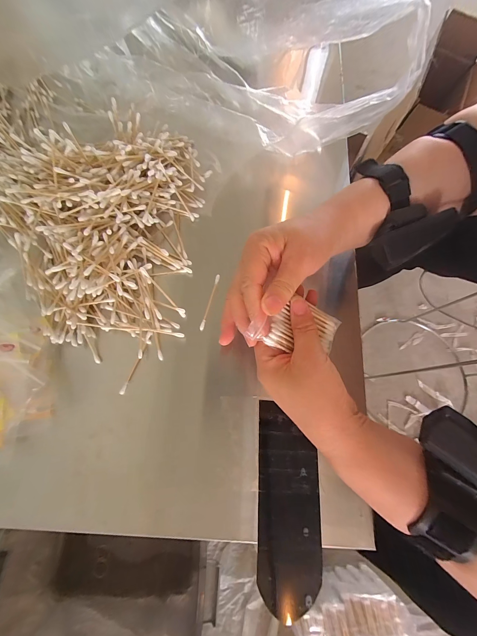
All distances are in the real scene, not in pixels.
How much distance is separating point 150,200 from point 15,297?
183 millimetres

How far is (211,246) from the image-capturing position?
0.329 meters

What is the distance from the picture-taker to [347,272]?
38.3cm

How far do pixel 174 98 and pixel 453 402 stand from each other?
0.956 meters

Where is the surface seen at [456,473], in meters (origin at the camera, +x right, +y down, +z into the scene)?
(0.150, 0.107, 0.178)

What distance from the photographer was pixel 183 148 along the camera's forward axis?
1.163 ft

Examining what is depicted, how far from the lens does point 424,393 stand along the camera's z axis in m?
0.736

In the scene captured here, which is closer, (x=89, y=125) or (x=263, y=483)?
(x=263, y=483)

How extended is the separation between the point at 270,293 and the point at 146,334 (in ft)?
0.510

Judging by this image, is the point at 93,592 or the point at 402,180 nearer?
the point at 402,180

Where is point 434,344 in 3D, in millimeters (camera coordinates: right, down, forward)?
(596, 81, 788)

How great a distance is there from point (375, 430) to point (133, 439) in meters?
0.225

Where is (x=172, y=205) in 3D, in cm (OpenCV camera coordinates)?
(-8.3, -14.0, 32.3)

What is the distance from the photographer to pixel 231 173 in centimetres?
35.8

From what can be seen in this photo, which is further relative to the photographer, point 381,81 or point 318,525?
point 381,81

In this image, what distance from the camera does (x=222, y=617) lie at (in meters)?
0.571

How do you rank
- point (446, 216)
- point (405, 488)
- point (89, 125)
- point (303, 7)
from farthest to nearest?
point (89, 125), point (303, 7), point (446, 216), point (405, 488)

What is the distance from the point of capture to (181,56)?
1.252 ft

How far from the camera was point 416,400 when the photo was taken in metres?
0.727

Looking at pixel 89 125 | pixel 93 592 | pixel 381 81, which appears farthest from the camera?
pixel 381 81

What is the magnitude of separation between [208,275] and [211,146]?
0.203 meters

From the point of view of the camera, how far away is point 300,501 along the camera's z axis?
253 mm

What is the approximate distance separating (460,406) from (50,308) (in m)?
0.971
